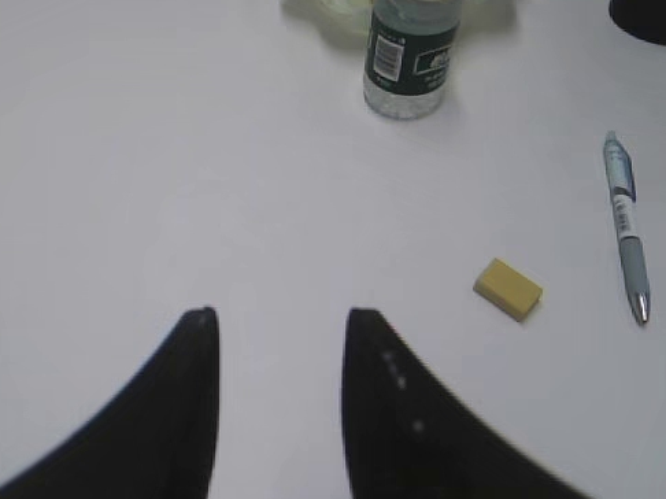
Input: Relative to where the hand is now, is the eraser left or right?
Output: Right.
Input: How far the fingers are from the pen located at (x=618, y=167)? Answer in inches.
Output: Roughly 15.7 in.
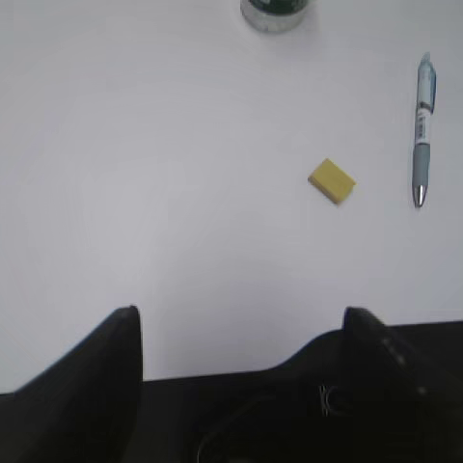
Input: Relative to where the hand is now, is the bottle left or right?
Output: Right.
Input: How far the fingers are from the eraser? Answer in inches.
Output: Roughly 10.7 in.
